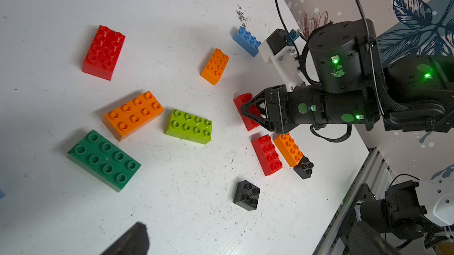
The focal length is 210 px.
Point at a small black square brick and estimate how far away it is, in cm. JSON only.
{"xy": [246, 193], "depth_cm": 31.8}
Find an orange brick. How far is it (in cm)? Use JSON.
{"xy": [128, 118], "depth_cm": 25.7}
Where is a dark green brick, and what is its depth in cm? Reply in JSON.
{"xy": [95, 154], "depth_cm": 22.0}
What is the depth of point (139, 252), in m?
0.09
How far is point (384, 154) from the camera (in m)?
0.72
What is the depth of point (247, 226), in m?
0.32
